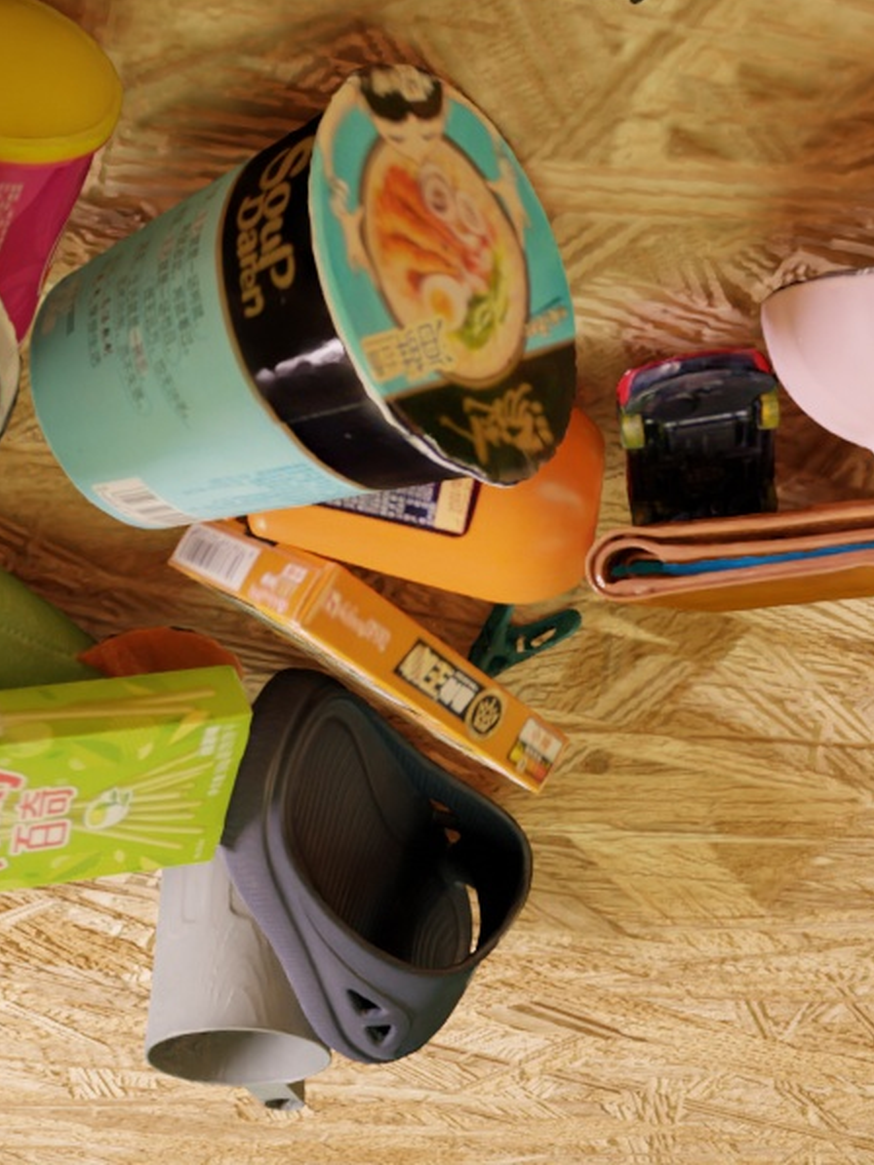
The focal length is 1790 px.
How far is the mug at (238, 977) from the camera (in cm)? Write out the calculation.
Endpoints: (163, 869), (296, 1111)
Real size ≈ 12.9 cm
Size in the image = √((296 − 163)² + (1111 − 869)²) = 276 px
Distance = focal length × real size / size in the image = 1790 × 12.9 / 276 = 83.7 cm
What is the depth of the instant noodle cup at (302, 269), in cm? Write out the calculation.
Endpoints: (30, 351), (578, 351)
Real size ≈ 14.6 cm
Size in the image = 578 − 30 = 548 px
Distance = focal length × real size / size in the image = 1790 × 14.6 / 548 = 47.7 cm
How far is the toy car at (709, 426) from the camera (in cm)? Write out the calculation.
Endpoints: (699, 352), (699, 520)
Real size ≈ 5.2 cm
Size in the image = 520 − 352 = 168 px
Distance = focal length × real size / size in the image = 1790 × 5.2 / 168 = 55.4 cm
